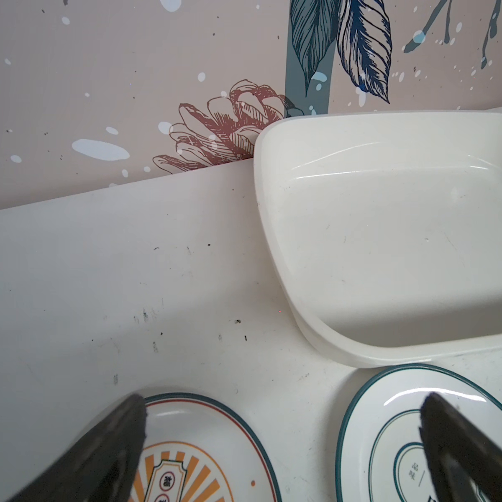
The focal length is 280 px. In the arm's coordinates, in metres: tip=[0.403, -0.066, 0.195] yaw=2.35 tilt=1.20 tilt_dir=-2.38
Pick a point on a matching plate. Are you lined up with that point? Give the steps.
Matching plate: at (380, 464)
Spot straight below the gripper: (267, 469)
Offset right in the image ≈ 0.093 m
Offset up in the image ≈ 0.005 m
Image right, in the arm's axes = (cos(yaw), sin(yaw)) = (cos(2.35), sin(2.35)) = (-0.703, 0.711)
Image up, in the arm's axes = (-sin(yaw), cos(yaw)) = (-0.711, -0.703)
Move = offset right · image right + offset up · image up = 0.093 · (-0.703, 0.711) + 0.005 · (-0.711, -0.703) = (-0.069, 0.063) m
Goal = tip + move = (0.403, -0.066) + (-0.069, 0.063) = (0.334, -0.003) m
Distance to move = √((-0.069)² + 0.063²) = 0.093 m
Lined up (within 0.02 m)? 0.093 ≥ 0.02, so no
